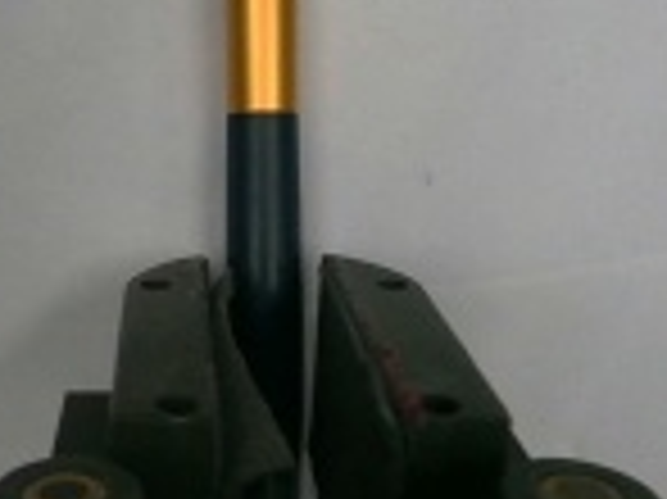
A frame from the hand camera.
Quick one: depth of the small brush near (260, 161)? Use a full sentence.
From the lens, the small brush near (260, 161) is about 10.3 cm away.

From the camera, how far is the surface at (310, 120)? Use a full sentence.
The z-distance from the camera to the surface at (310, 120) is 11.0 cm.

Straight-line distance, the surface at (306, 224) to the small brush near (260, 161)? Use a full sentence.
The surface at (306, 224) and the small brush near (260, 161) sit about 0.9 cm from each other.

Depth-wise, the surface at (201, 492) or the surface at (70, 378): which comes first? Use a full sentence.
From the camera's viewpoint, the closer of the surface at (201, 492) and the surface at (70, 378) is the surface at (201, 492).

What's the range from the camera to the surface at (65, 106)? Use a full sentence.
The surface at (65, 106) appears at a camera distance of 10.4 cm.

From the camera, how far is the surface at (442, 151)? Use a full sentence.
From where the picture was taken, the surface at (442, 151) is about 11.2 cm away.

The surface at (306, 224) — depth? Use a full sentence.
The z-distance from the camera to the surface at (306, 224) is 10.5 cm.

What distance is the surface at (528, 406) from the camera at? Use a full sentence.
Relative to the camera, the surface at (528, 406) sits at a depth of 11.4 cm.

